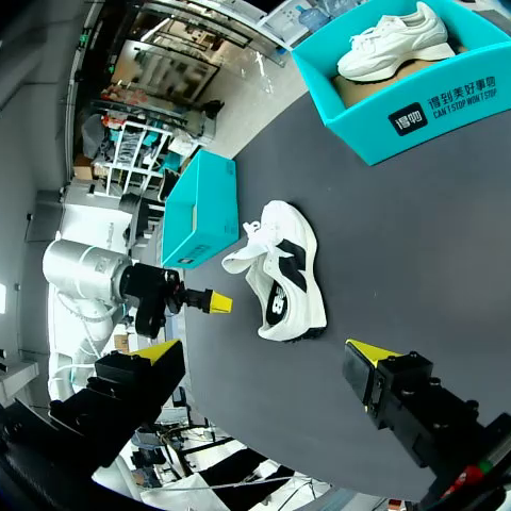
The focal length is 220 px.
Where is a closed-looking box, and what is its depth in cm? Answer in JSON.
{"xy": [202, 208], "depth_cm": 58.7}
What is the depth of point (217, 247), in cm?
69.7
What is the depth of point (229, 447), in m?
1.928
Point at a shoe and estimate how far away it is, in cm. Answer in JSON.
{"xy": [284, 275], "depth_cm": 38.0}
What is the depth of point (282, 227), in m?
0.429
